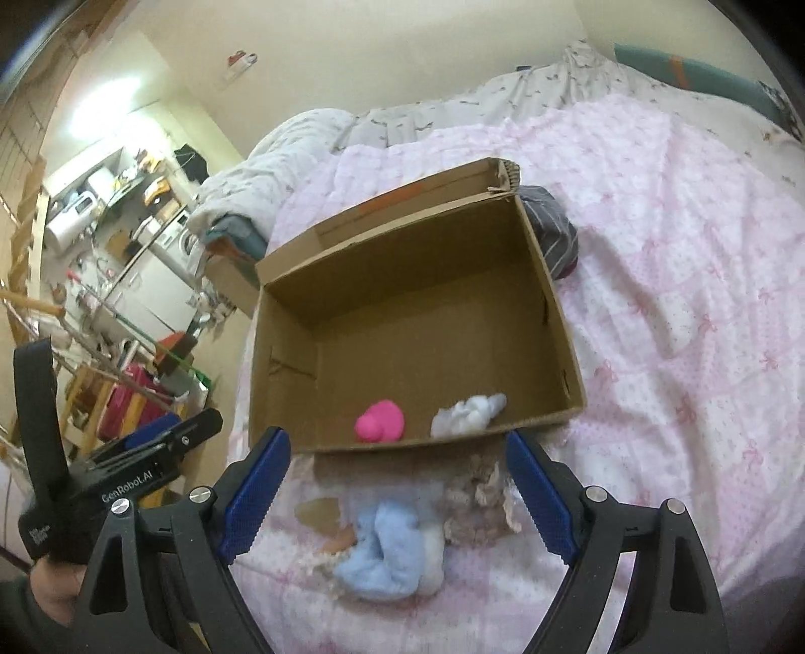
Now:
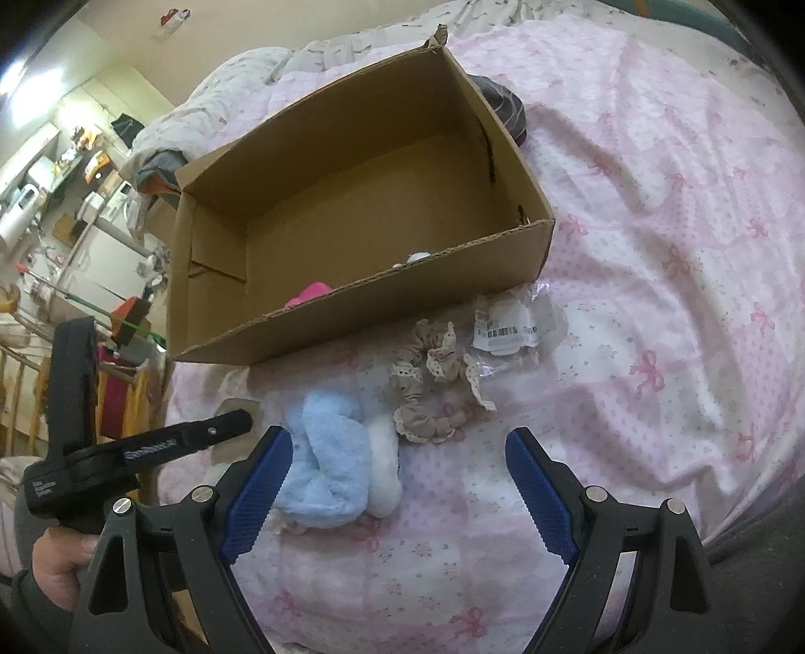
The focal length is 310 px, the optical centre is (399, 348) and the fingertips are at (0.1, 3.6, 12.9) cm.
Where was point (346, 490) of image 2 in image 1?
[404, 578]
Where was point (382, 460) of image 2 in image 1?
[432, 558]
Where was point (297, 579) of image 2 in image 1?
[344, 633]
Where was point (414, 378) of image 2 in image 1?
[464, 503]
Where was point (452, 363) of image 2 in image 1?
[494, 494]
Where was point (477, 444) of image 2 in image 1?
[504, 550]
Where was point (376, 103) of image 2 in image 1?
[448, 240]
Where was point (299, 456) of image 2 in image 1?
[364, 545]
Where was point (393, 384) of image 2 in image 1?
[447, 505]
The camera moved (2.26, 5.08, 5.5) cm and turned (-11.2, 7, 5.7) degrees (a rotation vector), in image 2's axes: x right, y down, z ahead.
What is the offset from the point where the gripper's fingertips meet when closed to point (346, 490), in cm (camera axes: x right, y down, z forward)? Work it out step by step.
Same point in image 1: (404, 578)
Lens distortion: too large to triangulate
Estimated depth ≈ 15.1 cm
Right of the camera ≈ -2.8 cm
Down from the camera ≈ 7.5 cm
Offset = (right, down, depth) − fingertips = (-2.8, 7.5, 15.1) − (0.1, 3.6, 12.9) = (-2.9, 3.9, 2.2) cm
Between the fingers? no
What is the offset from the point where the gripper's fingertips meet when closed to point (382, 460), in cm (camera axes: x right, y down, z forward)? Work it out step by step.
Same point in image 1: (432, 558)
Lens distortion: too large to triangulate
Estimated depth ≈ 16.5 cm
Right of the camera ≈ -1.0 cm
Down from the camera ≈ 6.2 cm
Offset = (right, down, depth) − fingertips = (-1.0, 6.2, 16.5) − (0.1, 3.6, 12.9) = (-1.1, 2.6, 3.6) cm
Between the fingers? no
